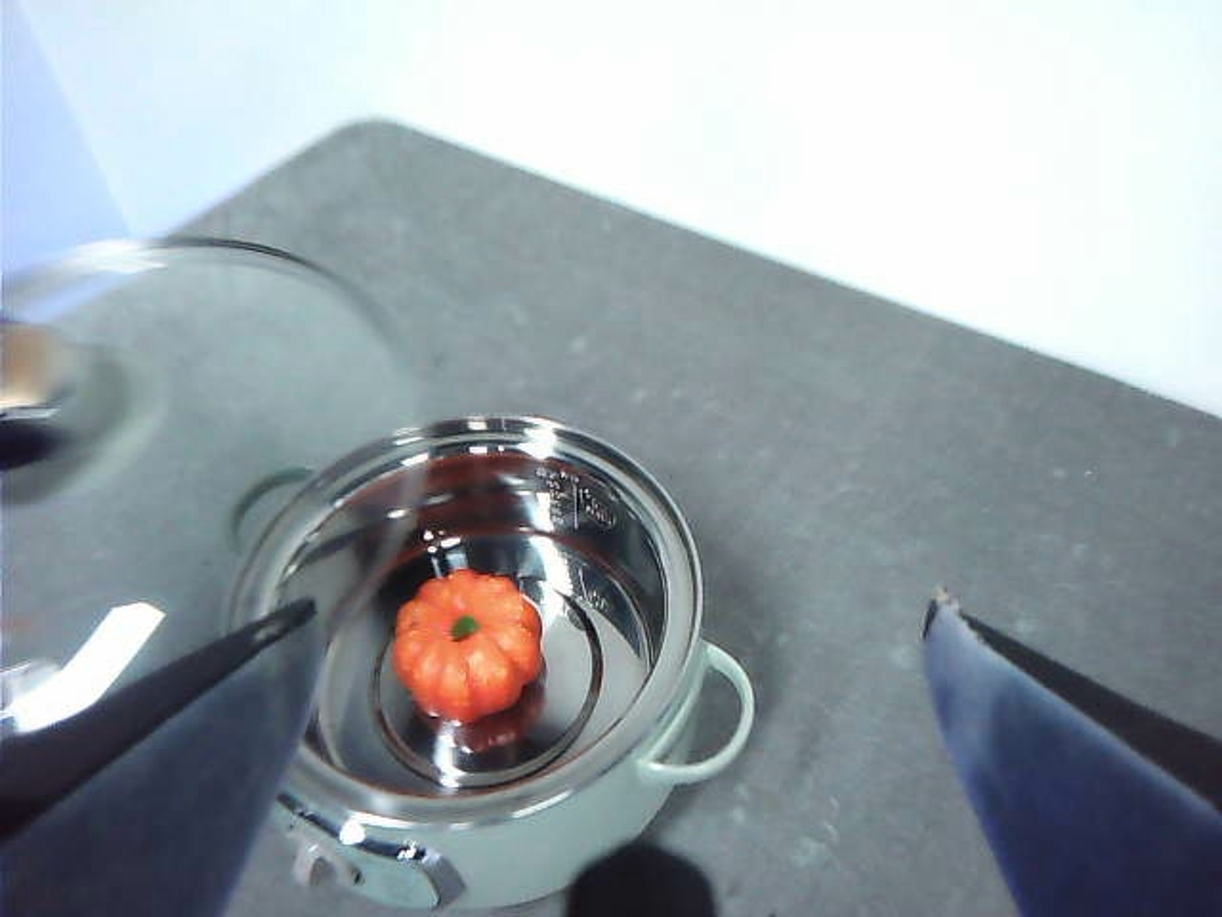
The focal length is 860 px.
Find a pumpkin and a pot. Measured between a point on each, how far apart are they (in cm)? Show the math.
Pumpkin: at (468, 635), depth: about 44.4 cm
Pot: at (422, 812), depth: about 36.7 cm
Gap across the image: about 5.9 cm
Depth gap = 44.4 - 36.7 = 7.7 cm
Straight-line distance = sqrt(gap across the image^2 + depth gap^2) = sqrt(5.9^2 + 7.7^2) = 9.7 cm
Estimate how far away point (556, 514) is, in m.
0.52
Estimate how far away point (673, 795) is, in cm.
49.9
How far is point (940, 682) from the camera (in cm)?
12.4
